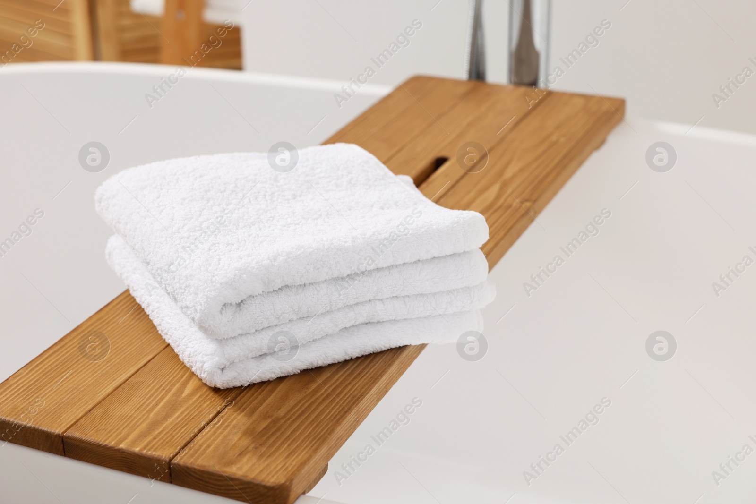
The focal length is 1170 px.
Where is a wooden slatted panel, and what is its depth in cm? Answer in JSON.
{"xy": [185, 410], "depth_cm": 94.1}
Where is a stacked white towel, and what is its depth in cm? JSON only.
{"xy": [292, 261], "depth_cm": 94.5}
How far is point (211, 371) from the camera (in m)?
0.946
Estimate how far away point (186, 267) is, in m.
0.962
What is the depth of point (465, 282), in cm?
101.4
